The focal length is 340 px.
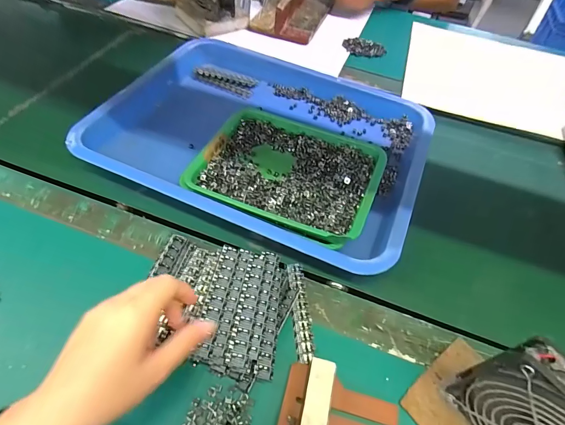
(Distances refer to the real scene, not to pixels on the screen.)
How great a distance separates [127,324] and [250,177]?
9.28 inches

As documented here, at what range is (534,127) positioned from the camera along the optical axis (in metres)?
0.609

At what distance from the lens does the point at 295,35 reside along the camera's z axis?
27.84 inches

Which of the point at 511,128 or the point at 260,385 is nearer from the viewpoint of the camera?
the point at 260,385

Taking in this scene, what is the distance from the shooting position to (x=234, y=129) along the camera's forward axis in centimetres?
47.5

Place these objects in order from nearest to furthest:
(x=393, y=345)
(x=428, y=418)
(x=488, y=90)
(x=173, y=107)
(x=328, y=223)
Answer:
(x=428, y=418) < (x=393, y=345) < (x=328, y=223) < (x=173, y=107) < (x=488, y=90)

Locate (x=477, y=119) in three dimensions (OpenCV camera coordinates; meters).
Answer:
(0.362, -0.173, 0.641)

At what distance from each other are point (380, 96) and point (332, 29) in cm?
28.8

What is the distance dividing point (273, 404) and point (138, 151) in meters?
0.362

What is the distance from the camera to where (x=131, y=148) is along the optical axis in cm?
47.5

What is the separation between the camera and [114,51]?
0.631 m

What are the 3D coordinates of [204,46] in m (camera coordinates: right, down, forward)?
(-0.133, -0.281, 0.590)

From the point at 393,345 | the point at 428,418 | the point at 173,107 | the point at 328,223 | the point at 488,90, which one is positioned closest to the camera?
the point at 428,418

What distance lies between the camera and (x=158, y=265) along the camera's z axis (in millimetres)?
350

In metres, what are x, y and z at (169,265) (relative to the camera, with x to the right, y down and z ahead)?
(-0.119, 0.055, 0.358)

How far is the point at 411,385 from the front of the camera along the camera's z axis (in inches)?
12.53

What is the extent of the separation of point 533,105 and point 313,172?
500 mm

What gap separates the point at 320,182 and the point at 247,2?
1.885 feet

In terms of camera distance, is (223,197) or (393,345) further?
(223,197)

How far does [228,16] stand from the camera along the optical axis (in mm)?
681

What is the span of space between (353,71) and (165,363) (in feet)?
1.987

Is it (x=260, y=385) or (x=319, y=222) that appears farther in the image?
(x=319, y=222)

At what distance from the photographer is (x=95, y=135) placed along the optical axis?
460 mm
